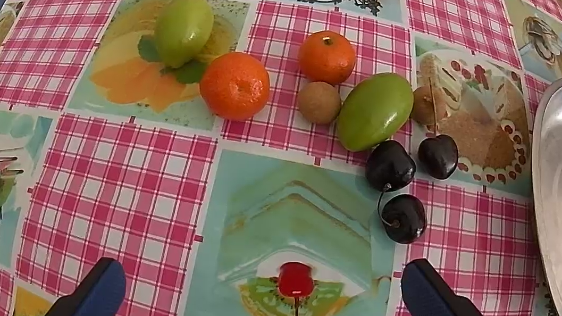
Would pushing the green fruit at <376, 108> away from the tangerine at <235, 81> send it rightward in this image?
yes
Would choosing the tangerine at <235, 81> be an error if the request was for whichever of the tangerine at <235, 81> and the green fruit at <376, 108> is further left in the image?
no
